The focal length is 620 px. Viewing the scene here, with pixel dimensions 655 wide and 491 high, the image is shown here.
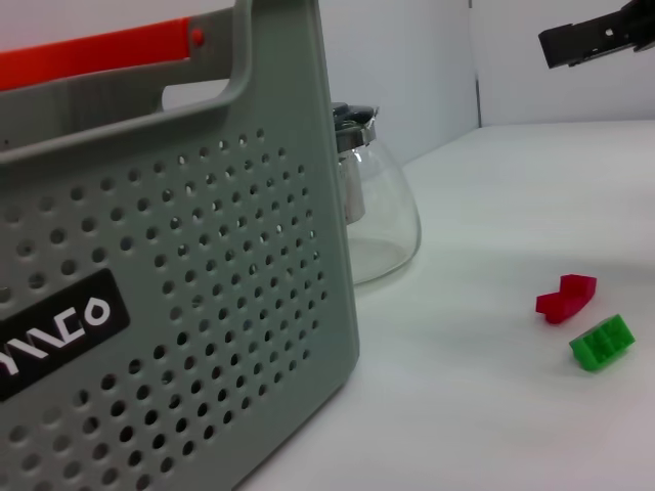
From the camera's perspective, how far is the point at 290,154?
0.874 feet

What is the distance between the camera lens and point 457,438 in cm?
27.7

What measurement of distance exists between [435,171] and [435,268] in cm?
29.1

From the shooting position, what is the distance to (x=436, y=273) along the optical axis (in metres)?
0.449

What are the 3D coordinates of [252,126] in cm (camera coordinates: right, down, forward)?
(-2.7, -4.9, 24.7)

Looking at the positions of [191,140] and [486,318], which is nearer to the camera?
[191,140]

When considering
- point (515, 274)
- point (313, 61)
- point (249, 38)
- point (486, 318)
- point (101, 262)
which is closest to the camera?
point (101, 262)

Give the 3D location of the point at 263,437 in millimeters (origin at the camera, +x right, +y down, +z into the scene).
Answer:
(-25, 81, 268)

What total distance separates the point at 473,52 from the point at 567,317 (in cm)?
61.7

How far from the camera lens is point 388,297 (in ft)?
1.395

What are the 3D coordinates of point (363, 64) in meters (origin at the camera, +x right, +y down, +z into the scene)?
(0.048, -0.208, 0.702)

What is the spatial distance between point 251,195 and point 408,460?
0.131 meters

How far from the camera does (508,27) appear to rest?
0.843m

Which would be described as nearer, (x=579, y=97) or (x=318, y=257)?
(x=318, y=257)

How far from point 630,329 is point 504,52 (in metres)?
0.616

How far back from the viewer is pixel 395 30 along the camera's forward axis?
73.9 centimetres

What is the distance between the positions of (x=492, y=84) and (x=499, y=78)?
13mm

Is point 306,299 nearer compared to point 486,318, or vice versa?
point 306,299

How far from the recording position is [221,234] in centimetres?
24.3

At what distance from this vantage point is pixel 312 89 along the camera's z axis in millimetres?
274

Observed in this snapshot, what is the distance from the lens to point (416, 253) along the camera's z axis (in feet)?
1.533

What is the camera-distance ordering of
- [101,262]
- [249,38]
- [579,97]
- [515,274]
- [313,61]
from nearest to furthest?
[101,262]
[249,38]
[313,61]
[515,274]
[579,97]

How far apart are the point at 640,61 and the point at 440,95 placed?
0.240m
